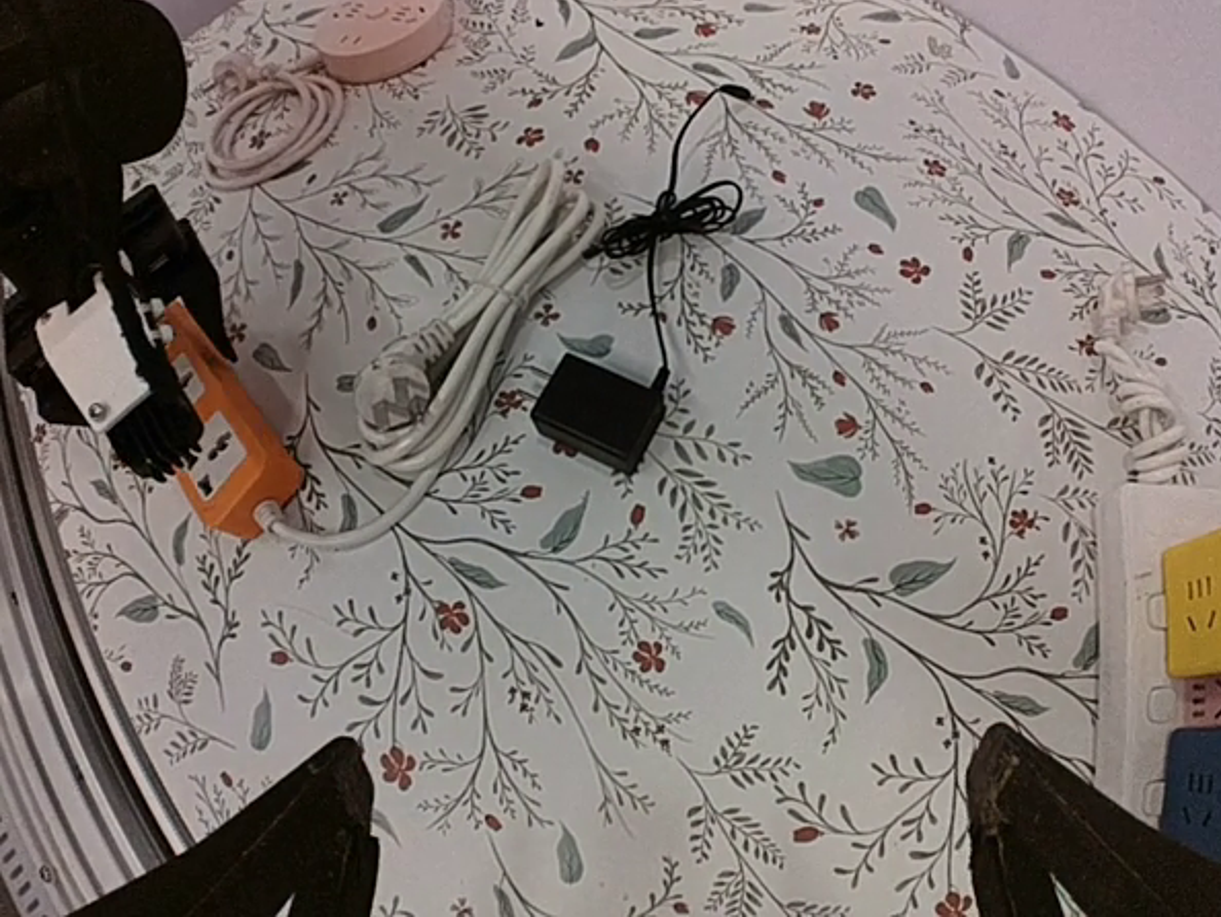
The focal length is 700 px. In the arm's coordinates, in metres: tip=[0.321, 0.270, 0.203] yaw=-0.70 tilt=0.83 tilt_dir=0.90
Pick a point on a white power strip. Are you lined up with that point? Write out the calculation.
White power strip: at (1143, 521)
Going straight down, the gripper lands at: (683, 730)
Offset right in the picture ≈ 0.214 m
Offset up in the picture ≈ 0.070 m
Picture right, in the arm's axes = (cos(yaw), sin(yaw)) = (cos(-0.70), sin(-0.70)) = (0.765, -0.644)
Picture up, in the arm's axes = (-sin(yaw), cos(yaw)) = (0.644, 0.765)
Move = offset right × picture right + offset up × picture up = 0.214 × (0.765, -0.644) + 0.070 × (0.644, 0.765) = (0.209, -0.084) m
New position = tip + move = (0.321, 0.270) + (0.209, -0.084) = (0.530, 0.186) m
Length of the move = √(0.209² + (-0.084)²) = 0.225 m
Lined up (within 0.02 m)? 0.225 ≥ 0.02, so no
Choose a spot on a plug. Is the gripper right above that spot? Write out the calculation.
Plug: at (597, 412)
Going straight down, the gripper lands at: (683, 730)
Offset right in the picture ≈ -0.033 m
Offset up in the picture ≈ 0.134 m
Picture right, in the arm's axes = (cos(yaw), sin(yaw)) = (cos(-0.70), sin(-0.70)) = (0.765, -0.644)
Picture up, in the arm's axes = (-sin(yaw), cos(yaw)) = (0.644, 0.765)
Move = offset right × picture right + offset up × picture up = -0.033 × (0.765, -0.644) + 0.134 × (0.644, 0.765) = (0.061, 0.124) m
New position = tip + move = (0.321, 0.270) + (0.061, 0.124) = (0.382, 0.394) m
Length of the move = √(0.061² + 0.124²) = 0.138 m
Lined up (within 0.02 m)? 0.138 ≥ 0.02, so no
